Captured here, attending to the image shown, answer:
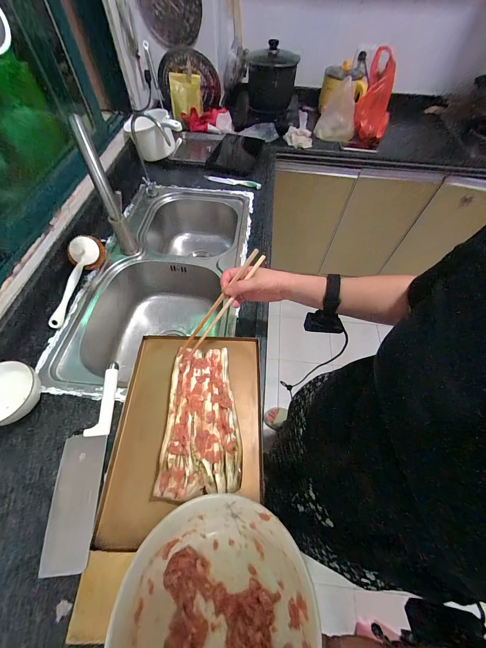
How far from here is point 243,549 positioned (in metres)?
0.31

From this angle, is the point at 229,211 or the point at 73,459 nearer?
the point at 73,459

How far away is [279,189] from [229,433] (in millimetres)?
1075

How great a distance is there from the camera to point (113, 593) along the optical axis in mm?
329

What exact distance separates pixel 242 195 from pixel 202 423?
73.3 cm

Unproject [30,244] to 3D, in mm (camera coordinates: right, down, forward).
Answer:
(-487, -183, 578)

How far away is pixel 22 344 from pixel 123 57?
1.02 m

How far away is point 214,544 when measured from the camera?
12.39 inches

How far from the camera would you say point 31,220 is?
0.58 m

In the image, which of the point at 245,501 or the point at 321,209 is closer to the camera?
the point at 245,501

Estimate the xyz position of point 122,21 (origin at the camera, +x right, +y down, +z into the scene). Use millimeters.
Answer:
(-395, -990, 825)

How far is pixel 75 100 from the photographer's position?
72.8 cm

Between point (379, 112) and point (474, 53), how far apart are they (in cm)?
42.6

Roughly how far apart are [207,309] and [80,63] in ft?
2.54

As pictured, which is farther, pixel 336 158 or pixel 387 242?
pixel 387 242

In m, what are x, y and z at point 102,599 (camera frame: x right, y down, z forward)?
(-0.182, 0.358, 0.327)

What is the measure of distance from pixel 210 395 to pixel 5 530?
0.36m

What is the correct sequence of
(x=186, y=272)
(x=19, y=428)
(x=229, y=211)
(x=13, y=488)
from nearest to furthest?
(x=13, y=488), (x=19, y=428), (x=186, y=272), (x=229, y=211)

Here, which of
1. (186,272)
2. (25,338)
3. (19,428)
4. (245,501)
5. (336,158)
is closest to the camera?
(245,501)

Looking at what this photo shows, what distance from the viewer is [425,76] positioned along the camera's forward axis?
1.08 meters

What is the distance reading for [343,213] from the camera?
122.9cm

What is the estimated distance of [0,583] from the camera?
0.35 metres

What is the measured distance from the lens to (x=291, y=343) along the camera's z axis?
52.37 inches
